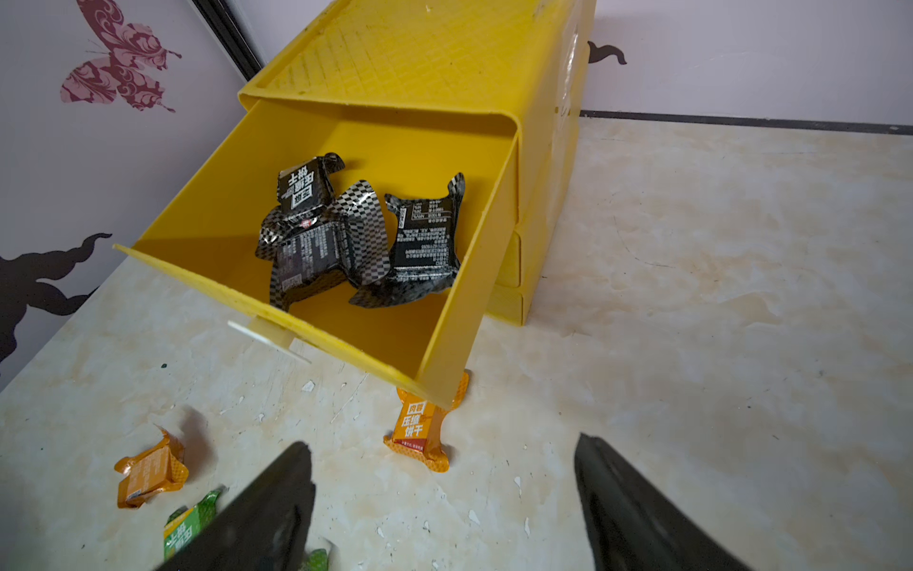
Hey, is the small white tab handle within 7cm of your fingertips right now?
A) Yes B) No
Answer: B
